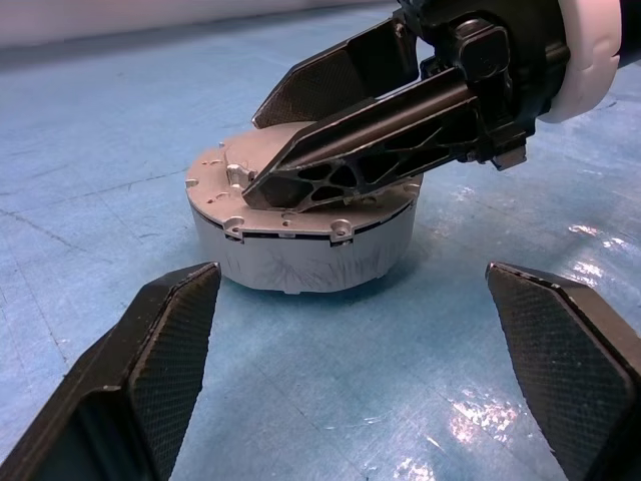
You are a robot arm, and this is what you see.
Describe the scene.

A black robotic gripper reaches in from the upper right and touches a round, silver-grey metal part with screw holes around its rim. The part is on a scuffed blue surface. Two dark textured fingers show at the lower left and lower right edges.

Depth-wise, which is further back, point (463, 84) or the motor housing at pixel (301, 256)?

motor housing at pixel (301, 256)

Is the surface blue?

Yes, it's blue.

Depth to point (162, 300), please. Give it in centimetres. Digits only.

7.7

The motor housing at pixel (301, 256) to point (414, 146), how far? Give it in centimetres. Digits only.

5.1

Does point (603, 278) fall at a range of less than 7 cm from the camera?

no

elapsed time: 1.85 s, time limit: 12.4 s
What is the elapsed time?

The elapsed time is 1.85 s.

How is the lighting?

The scene is well lit, with bright reflections on the shiny surface at the right.

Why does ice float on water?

Ice floats because it is less dense than liquid water.

